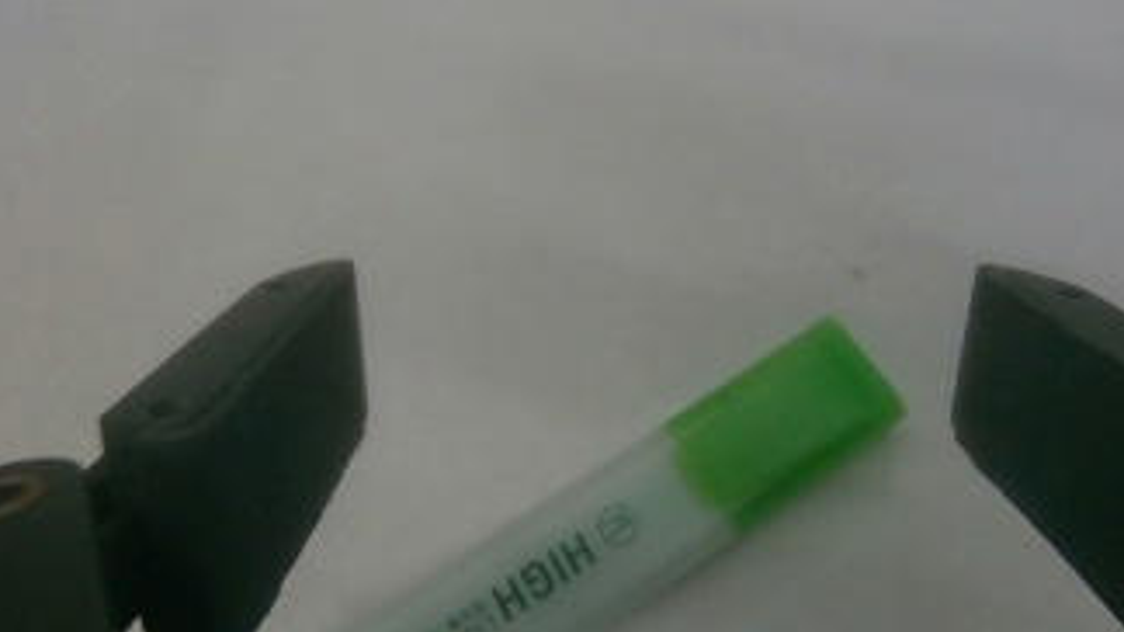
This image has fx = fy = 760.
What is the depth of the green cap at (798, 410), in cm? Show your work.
Real size: about 4.0 cm
Edge pixels: (691, 488), (866, 362)
Size in pixels = sqrt((866 - 691)^2 + (488 - 362)^2) = 216 px
Distance = focal length * real size / size in pixels = 760 * 4.0 / 216 = 14.1 cm
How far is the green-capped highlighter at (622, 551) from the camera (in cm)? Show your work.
Real size: about 2.4 cm
Edge pixels: (576, 479), (652, 596)
Size in pixels = sqrt((652 - 576)^2 + (596 - 479)^2) = 140 px
Distance = focal length * real size / size in pixels = 760 * 2.4 / 140 = 13.0 cm
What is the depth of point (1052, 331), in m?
0.079
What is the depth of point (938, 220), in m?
0.166
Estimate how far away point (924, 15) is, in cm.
18.7
